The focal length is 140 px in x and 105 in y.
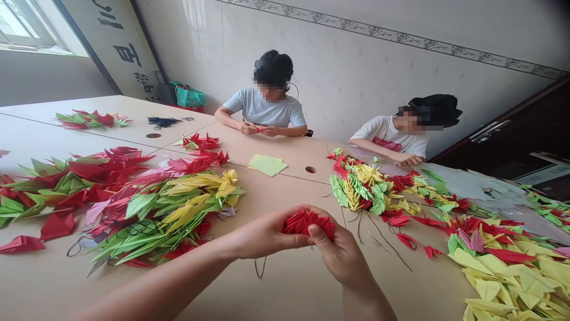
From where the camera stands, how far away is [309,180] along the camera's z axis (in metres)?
0.558

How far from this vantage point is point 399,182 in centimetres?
66.7

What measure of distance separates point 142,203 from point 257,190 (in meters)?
0.276

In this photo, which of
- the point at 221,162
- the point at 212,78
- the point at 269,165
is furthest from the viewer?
the point at 212,78

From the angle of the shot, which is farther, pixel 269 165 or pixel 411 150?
pixel 411 150

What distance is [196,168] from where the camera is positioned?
0.389 m

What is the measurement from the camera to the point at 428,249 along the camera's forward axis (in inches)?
15.86

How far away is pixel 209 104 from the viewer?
1.804 m

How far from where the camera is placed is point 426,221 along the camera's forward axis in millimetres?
493

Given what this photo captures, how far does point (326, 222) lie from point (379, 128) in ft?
3.261

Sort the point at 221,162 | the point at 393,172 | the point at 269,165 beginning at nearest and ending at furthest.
1. the point at 221,162
2. the point at 269,165
3. the point at 393,172

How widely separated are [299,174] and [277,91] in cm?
67.3

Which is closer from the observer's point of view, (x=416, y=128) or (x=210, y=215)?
(x=210, y=215)

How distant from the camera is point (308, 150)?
0.780 meters

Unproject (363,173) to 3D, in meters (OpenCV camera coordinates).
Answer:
(0.346, 0.070, 0.585)

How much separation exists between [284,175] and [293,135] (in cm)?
45.1

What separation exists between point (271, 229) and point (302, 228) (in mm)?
45

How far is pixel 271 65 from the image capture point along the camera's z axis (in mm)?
607

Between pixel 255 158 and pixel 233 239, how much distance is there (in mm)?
459

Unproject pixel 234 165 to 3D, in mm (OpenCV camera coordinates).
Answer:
(-180, 24, 549)

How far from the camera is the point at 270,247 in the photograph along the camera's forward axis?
0.181m

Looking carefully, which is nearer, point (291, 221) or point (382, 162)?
point (291, 221)

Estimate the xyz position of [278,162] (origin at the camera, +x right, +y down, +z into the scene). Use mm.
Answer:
(-7, 5, 620)
